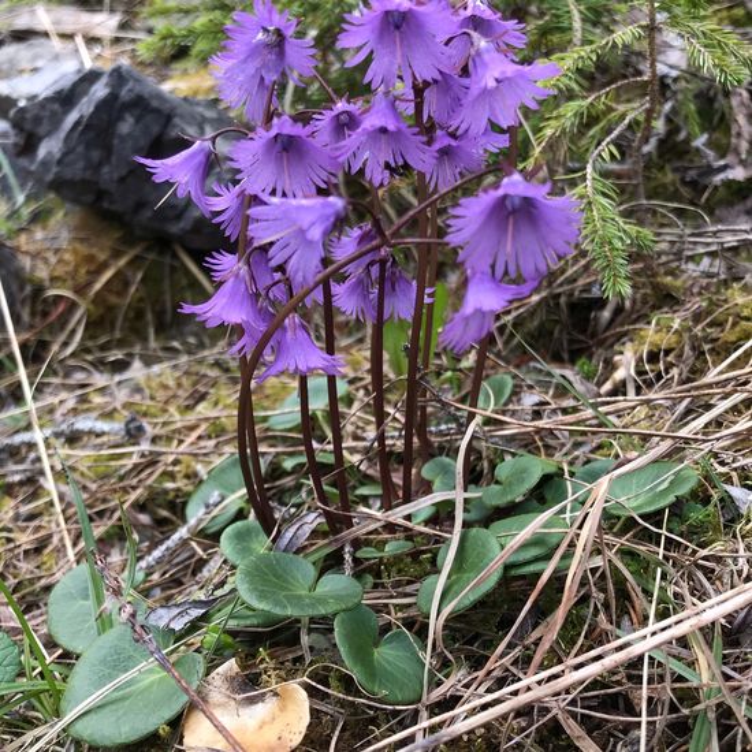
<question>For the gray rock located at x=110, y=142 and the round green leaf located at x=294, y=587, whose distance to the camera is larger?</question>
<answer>the gray rock</answer>
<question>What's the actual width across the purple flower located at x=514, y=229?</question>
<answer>2.0 cm</answer>
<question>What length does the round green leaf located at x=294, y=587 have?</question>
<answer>2.2 cm</answer>
